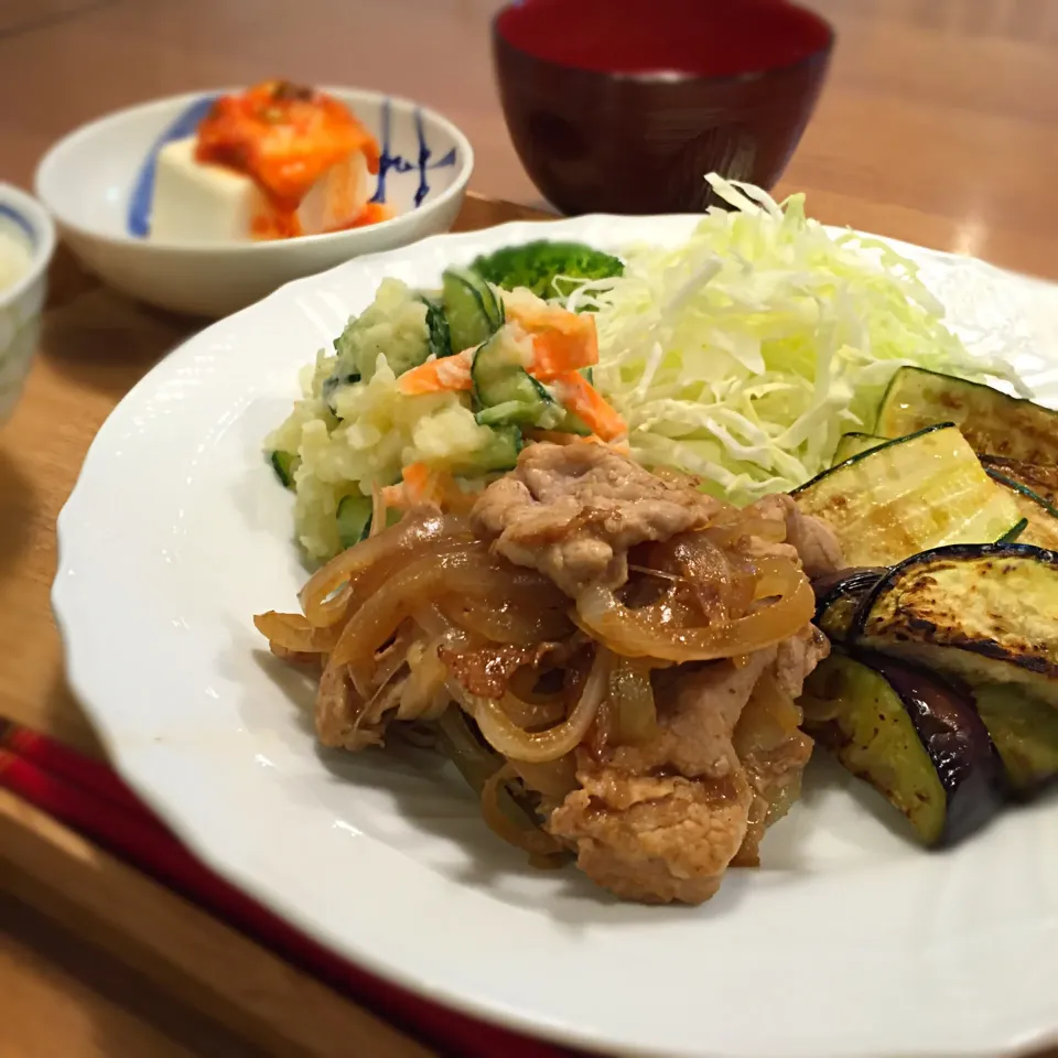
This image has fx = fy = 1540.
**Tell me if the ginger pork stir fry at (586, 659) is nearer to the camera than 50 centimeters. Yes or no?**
Yes

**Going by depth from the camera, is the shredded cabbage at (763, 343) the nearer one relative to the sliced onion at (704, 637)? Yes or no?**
No

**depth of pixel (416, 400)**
37.9 centimeters

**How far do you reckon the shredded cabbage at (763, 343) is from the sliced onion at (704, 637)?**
16.7 centimeters

